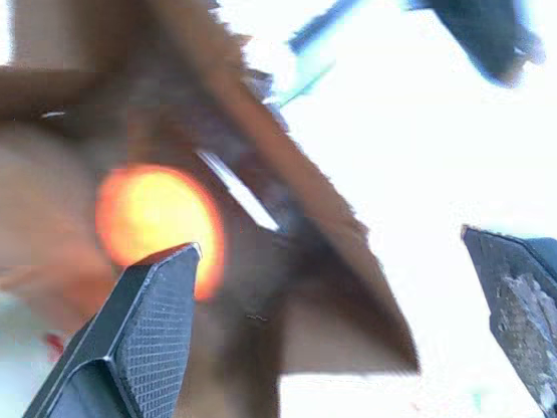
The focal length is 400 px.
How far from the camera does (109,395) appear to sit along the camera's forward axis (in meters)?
0.064

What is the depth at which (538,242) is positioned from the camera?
0.077m

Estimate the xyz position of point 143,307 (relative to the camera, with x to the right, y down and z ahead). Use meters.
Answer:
(-0.025, 0.018, 0.074)

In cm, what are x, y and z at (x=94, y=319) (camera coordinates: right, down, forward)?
(-3.2, 1.9, 7.0)

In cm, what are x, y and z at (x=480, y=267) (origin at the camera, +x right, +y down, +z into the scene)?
(4.9, 1.4, 9.6)

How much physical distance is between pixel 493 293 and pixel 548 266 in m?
0.020

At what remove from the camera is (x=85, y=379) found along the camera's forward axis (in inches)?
2.39

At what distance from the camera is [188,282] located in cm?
10.1

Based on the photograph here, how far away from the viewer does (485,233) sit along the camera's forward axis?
93mm

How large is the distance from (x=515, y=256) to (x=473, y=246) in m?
0.020

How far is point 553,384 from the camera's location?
68 mm

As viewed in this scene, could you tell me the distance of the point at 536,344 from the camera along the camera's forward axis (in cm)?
7.3

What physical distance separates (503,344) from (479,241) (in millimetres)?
24

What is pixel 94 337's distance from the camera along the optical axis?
0.065 meters

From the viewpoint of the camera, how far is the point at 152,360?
74 mm
